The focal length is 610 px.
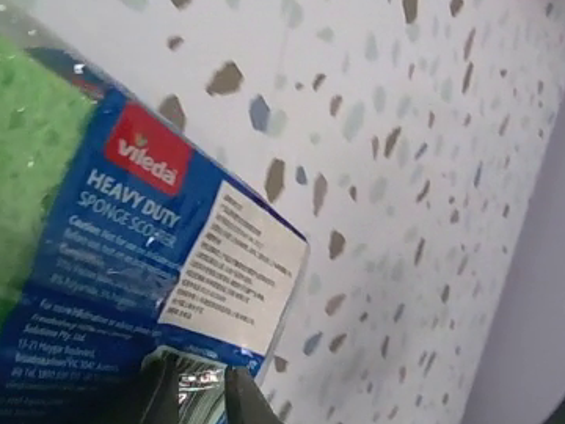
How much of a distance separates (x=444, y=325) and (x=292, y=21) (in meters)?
0.371

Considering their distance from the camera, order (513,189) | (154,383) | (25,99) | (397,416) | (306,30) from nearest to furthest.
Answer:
(25,99)
(154,383)
(306,30)
(397,416)
(513,189)

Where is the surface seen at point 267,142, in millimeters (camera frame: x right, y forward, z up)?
(-6, 255, 28)

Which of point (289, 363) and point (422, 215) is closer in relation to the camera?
point (289, 363)

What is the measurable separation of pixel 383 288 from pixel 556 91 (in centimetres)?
35.6

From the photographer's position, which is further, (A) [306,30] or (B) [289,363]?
(B) [289,363]

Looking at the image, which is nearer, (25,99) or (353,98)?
(25,99)

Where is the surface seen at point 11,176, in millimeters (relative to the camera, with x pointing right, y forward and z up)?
(-39, 87, 5)

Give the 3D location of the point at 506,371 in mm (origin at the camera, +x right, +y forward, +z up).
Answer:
(261, 722, -187)

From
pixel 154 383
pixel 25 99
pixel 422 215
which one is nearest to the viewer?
pixel 25 99

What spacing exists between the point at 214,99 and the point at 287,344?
0.145 m

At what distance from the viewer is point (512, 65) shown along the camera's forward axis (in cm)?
49.9

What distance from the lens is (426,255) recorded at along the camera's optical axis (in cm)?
45.4

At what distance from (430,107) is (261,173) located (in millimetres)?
170

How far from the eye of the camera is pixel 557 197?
70.0cm

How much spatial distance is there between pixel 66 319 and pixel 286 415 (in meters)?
0.255

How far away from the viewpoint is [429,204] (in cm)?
43.0

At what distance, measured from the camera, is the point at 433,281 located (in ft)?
1.589

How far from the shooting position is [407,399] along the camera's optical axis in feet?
1.690

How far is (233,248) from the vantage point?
0.451 ft

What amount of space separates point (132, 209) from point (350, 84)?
0.687 feet

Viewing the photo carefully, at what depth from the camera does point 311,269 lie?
0.314 metres

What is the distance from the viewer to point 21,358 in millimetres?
94
